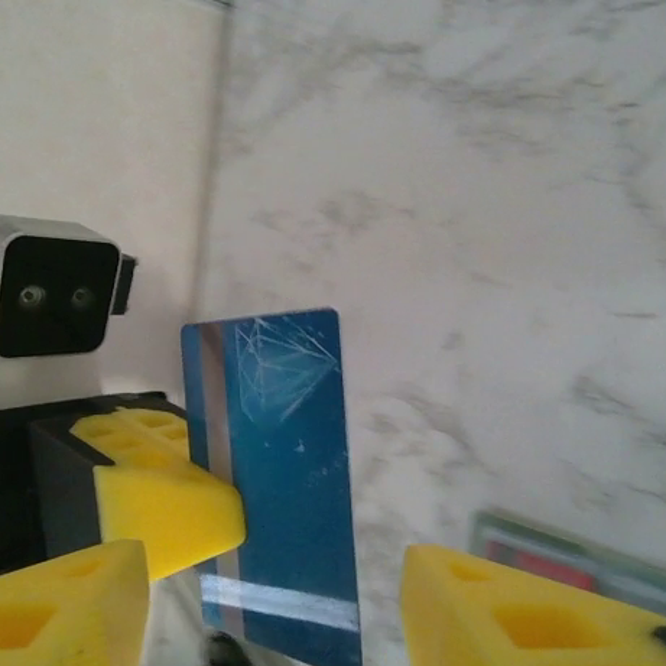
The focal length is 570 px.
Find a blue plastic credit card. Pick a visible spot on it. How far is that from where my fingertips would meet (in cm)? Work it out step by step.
Where the fingertips would meet: pixel (274, 570), depth ~ 9.3 cm
Blue plastic credit card: pixel (263, 376), depth ~ 13.9 cm
Forward = object depth - fingertip depth = 13.9 - 9.3 = 4.6 cm
Right of the fingertips ~ -0.2 cm
Down from the fingertips ~ -3.0 cm
Distance = sqrt(forward**2 + right**2 + down**2) = sqrt(4.6**2 + (-0.2)**2 + (-3.0)**2) = 5.5 cm
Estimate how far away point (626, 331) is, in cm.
23.7
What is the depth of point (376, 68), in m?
0.42
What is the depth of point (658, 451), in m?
0.22
